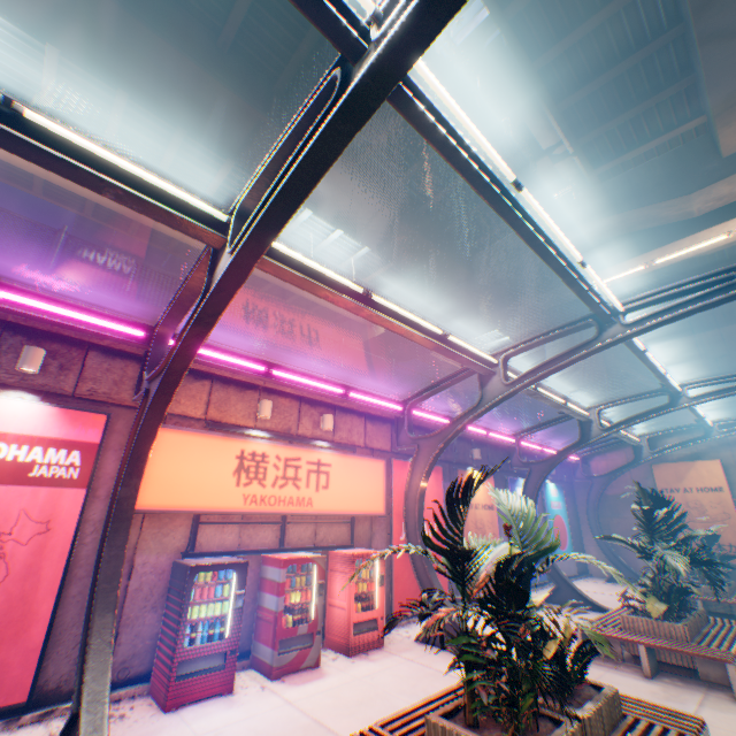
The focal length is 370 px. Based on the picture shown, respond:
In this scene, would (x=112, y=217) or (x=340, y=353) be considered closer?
(x=340, y=353)

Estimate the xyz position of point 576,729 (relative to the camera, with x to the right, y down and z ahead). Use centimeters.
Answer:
(218, 377, 384)

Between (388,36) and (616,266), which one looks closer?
(388,36)

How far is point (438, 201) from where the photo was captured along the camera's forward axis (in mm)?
15492

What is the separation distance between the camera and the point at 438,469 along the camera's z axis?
13.3m

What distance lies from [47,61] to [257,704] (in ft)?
55.9

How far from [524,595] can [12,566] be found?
289 inches

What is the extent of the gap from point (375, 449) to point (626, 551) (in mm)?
16694

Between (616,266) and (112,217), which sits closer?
(616,266)

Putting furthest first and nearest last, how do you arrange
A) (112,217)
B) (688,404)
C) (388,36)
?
1. (112,217)
2. (688,404)
3. (388,36)

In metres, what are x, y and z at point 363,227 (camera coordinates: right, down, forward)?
(-0.17, -5.79, 15.13)

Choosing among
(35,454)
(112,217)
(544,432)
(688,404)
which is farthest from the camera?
(544,432)

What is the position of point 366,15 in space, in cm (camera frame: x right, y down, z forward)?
(-5, -946, 988)

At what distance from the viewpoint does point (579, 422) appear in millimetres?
14266

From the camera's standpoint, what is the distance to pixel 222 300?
16.2 ft

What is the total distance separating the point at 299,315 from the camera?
2174 inches

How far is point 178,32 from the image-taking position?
379 inches

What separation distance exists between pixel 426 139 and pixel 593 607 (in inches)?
600

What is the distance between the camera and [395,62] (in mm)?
3053

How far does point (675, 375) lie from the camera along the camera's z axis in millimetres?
19516

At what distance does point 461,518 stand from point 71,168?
6047mm

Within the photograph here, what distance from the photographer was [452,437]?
10.1m

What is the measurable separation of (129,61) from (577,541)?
27179 mm
